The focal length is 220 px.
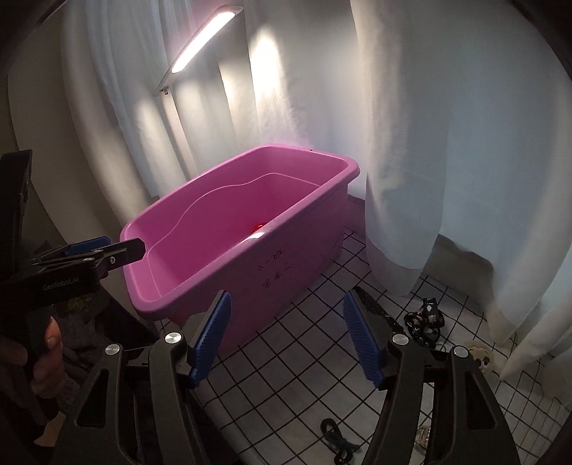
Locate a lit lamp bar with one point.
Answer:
(200, 47)

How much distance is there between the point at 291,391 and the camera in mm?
258

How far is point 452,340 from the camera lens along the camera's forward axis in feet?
0.810

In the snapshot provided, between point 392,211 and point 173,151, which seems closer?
point 392,211

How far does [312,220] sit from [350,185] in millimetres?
180

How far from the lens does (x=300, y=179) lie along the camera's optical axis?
422 millimetres

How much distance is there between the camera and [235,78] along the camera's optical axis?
380 mm

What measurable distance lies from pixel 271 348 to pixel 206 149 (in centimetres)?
51.0

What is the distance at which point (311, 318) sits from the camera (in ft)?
1.109

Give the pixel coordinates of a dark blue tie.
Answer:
[336,440]

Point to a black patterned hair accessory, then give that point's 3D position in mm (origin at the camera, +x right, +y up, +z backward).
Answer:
[425,318], at (206, -110, -264)

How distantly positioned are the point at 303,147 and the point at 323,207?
0.164m

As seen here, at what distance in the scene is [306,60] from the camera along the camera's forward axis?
26.4 cm

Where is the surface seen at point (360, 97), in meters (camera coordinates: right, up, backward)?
(0.113, 0.223, -0.266)

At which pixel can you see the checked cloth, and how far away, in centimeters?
[304,351], 30.0 centimeters

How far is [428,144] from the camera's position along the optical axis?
0.576 feet

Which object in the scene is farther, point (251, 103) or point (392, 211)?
point (251, 103)

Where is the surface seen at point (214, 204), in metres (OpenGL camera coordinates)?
(-0.144, 0.081, -0.424)

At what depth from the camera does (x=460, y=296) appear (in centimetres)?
29.4

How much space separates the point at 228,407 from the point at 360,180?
44.5cm

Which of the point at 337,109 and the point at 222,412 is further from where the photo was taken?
the point at 337,109
